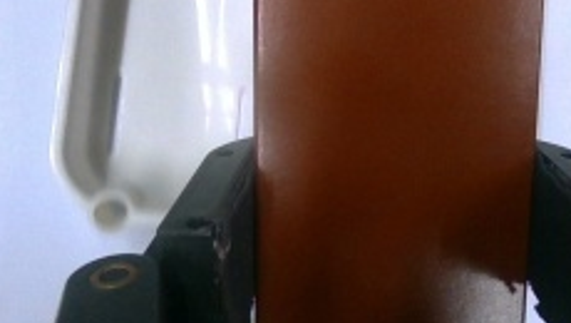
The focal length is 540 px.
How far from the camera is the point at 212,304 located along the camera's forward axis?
7.2cm

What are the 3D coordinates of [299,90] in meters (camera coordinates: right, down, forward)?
(0.002, -0.011, 0.087)

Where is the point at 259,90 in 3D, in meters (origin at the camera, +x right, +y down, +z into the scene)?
(-0.004, -0.011, 0.088)

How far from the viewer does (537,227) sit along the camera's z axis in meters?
0.085

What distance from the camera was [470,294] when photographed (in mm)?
89

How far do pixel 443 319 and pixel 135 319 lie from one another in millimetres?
52

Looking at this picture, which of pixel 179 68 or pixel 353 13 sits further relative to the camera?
pixel 179 68

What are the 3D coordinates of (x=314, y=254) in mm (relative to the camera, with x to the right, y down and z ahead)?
(5, 15, 90)

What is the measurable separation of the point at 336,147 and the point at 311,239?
0.052ft

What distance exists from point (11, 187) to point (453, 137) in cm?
21.0

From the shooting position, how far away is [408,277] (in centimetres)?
8.9

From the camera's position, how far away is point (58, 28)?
242 millimetres

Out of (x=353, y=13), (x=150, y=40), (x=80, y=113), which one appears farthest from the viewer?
(x=150, y=40)

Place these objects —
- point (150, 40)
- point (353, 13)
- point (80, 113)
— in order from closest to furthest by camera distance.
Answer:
point (353, 13) < point (80, 113) < point (150, 40)

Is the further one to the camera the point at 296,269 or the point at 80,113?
the point at 80,113

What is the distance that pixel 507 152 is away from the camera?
0.086 metres

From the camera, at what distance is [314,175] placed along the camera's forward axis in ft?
0.290

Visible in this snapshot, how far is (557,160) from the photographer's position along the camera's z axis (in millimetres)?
85

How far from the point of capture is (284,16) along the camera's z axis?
8.6cm

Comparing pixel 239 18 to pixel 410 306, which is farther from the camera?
pixel 239 18

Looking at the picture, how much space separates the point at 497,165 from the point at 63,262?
0.684ft
